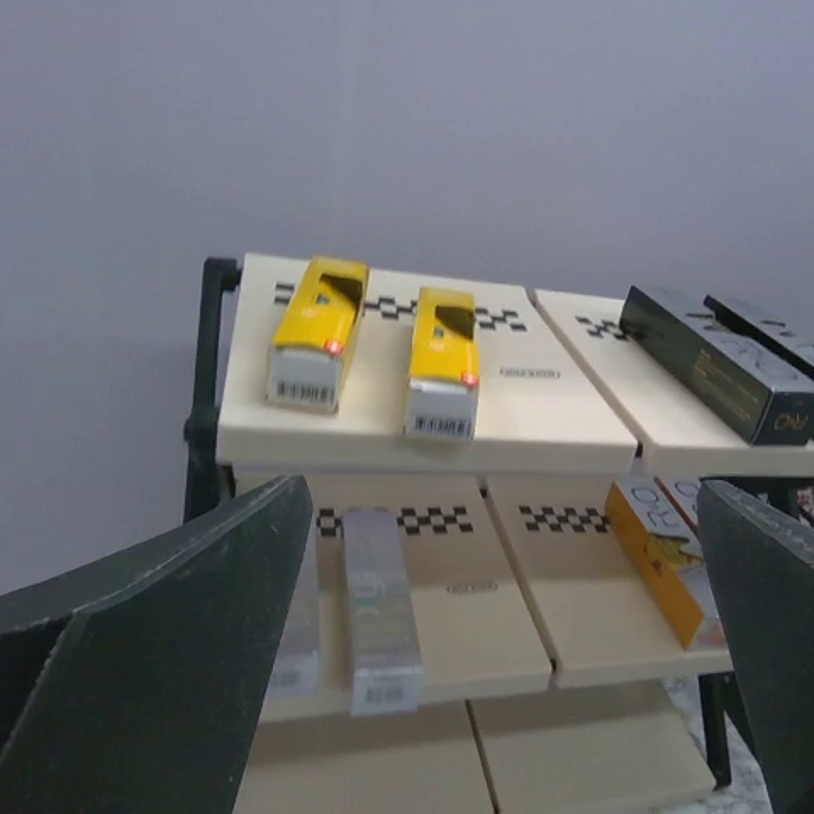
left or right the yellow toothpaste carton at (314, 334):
Left
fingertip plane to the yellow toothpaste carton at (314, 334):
15.8 cm
